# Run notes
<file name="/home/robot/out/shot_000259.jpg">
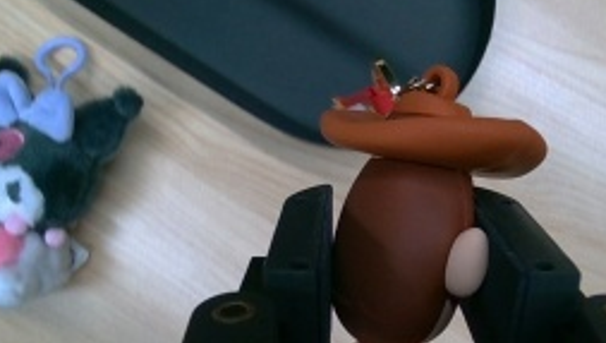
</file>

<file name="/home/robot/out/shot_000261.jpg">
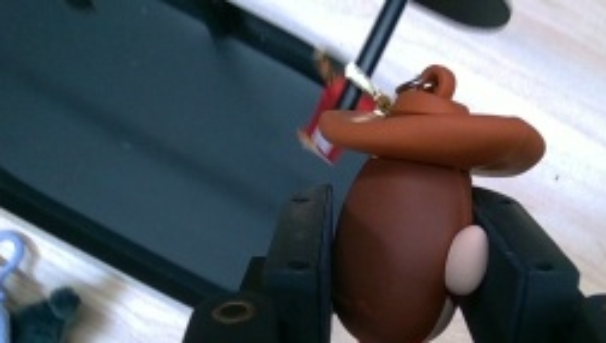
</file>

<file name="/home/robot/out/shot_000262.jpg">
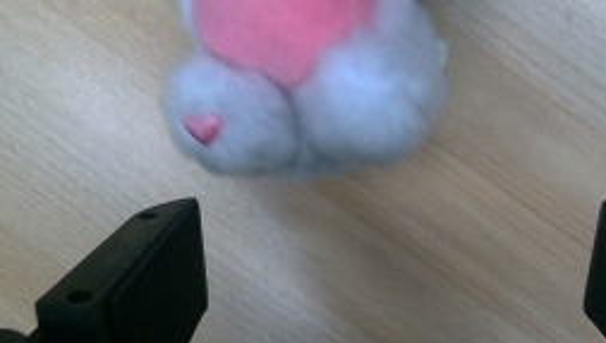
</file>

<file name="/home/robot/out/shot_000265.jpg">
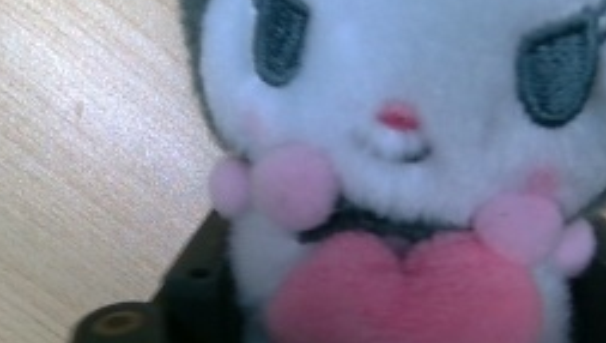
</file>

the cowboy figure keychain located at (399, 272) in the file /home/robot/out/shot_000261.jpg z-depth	9 centimetres.
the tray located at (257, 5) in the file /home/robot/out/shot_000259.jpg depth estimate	30 centimetres.
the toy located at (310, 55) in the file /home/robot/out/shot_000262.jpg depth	9 centimetres.
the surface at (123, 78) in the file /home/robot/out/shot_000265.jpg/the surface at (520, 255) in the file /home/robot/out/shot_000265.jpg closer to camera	The surface at (520, 255) in the file /home/robot/out/shot_000265.jpg.
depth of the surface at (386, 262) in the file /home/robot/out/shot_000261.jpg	9 centimetres.
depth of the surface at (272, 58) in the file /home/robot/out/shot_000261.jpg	31 centimetres.
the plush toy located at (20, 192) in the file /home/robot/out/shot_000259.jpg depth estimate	26 centimetres.
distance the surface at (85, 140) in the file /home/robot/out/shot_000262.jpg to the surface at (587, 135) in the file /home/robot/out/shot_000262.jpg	13 centimetres.
